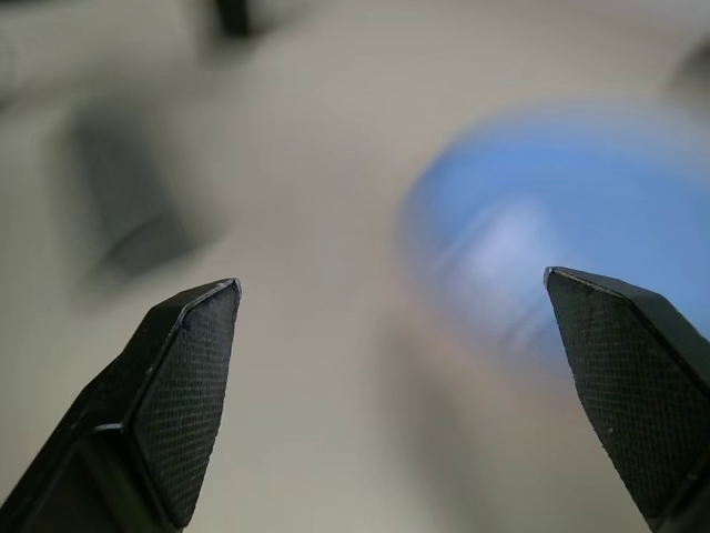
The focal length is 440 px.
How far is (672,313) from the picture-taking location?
70mm

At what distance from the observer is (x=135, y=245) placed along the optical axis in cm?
26.2

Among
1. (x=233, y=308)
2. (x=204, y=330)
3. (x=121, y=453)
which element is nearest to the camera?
(x=121, y=453)

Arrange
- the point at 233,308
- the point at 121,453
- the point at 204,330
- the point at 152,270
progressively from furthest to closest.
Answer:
the point at 152,270 > the point at 233,308 > the point at 204,330 > the point at 121,453

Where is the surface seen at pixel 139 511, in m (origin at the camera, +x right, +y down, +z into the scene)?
(-0.030, 0.034, 0.061)

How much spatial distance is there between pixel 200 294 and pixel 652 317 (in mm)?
78

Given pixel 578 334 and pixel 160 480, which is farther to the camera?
pixel 578 334

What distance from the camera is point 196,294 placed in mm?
85

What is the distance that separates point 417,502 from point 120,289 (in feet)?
0.61

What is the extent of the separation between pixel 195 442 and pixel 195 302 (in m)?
0.02

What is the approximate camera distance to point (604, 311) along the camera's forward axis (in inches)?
3.09

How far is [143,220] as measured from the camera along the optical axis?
278 millimetres

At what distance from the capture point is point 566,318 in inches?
3.61

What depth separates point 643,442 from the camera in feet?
0.22

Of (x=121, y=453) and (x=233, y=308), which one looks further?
(x=233, y=308)

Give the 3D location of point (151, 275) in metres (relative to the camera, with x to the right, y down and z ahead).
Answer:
(-0.113, 0.006, 0.246)

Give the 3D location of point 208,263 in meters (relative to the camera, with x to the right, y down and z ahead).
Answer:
(-0.082, -0.001, 0.250)

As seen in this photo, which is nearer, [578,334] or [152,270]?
[578,334]

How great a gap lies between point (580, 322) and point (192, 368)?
0.07 metres

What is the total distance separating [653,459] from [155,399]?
0.241 feet

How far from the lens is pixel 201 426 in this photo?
0.246 ft

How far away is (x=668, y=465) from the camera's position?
0.204 feet
